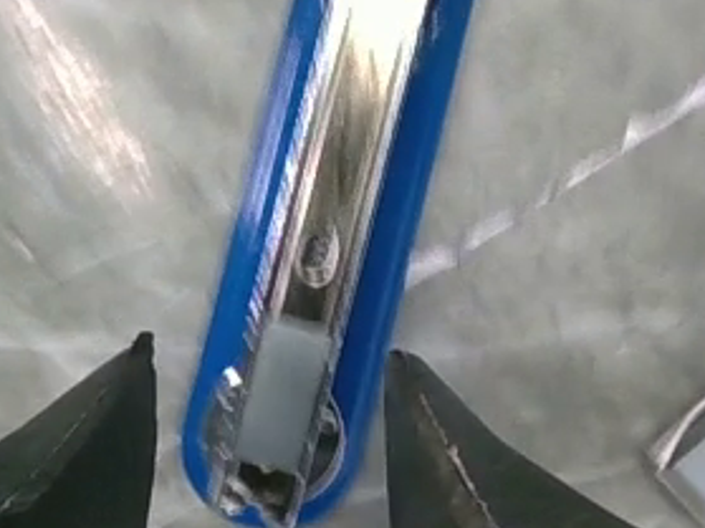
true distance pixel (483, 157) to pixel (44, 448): 0.119 m
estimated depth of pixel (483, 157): 0.198 m
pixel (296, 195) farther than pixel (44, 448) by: 0.087 m
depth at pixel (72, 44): 0.196 m
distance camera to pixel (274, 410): 0.190 m
